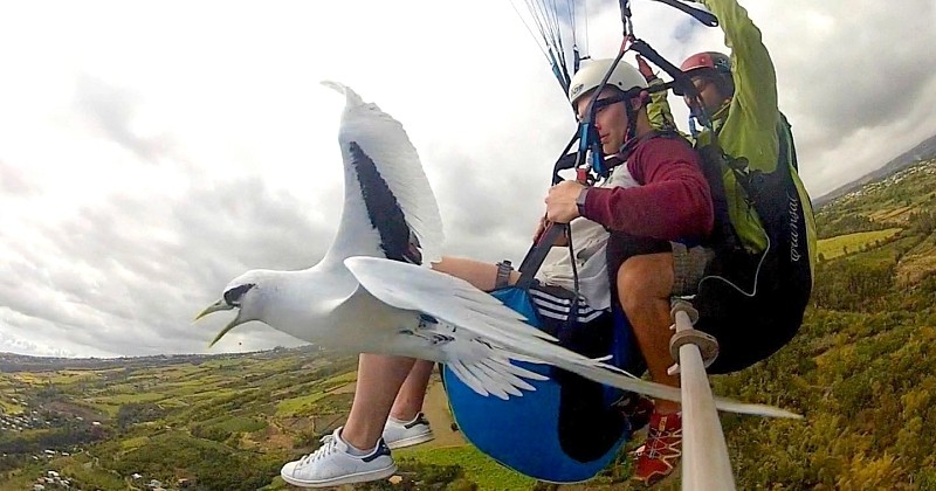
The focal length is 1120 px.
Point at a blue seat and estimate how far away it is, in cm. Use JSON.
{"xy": [543, 410], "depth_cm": 363.6}
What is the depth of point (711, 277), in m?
3.56
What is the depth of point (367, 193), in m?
3.68
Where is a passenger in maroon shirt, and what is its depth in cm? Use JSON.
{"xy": [644, 214], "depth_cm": 326.8}
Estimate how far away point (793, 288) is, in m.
3.74
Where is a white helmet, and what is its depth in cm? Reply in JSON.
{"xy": [598, 73], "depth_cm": 360.8}
